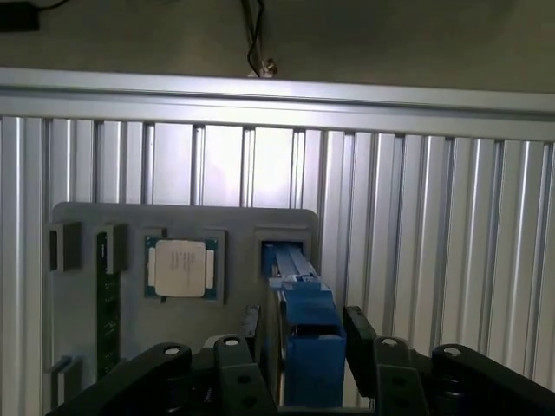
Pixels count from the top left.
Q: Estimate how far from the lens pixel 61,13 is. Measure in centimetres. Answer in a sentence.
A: Pixel 61,13 has a depth from the camera of 106.5 centimetres.
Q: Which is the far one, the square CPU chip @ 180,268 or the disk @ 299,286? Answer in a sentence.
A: Of the pair the square CPU chip @ 180,268 and the disk @ 299,286, the one farther out is the square CPU chip.
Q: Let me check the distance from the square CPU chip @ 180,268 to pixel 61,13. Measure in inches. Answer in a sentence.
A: A straight line from the square CPU chip @ 180,268 to pixel 61,13 would be 47.9 inches long.
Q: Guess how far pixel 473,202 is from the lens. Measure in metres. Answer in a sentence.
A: The camera is separated from pixel 473,202 by 0.272 metres.
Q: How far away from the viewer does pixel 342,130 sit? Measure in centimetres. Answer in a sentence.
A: The range from the camera to pixel 342,130 is 26.9 centimetres.
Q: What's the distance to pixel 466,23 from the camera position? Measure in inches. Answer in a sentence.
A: The camera sees pixel 466,23 at a depth of 42.3 inches.
